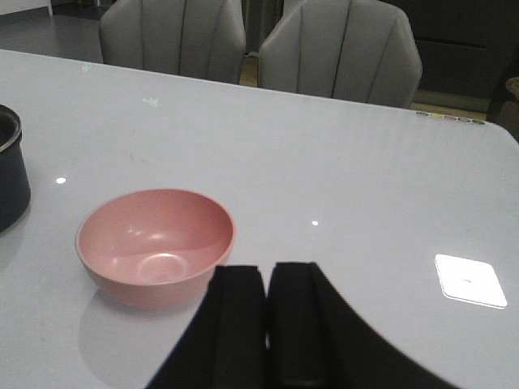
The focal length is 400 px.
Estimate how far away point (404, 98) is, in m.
1.101
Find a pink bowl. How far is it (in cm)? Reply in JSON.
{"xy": [152, 245], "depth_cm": 40.0}
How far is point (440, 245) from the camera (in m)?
0.463
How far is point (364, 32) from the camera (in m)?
1.163
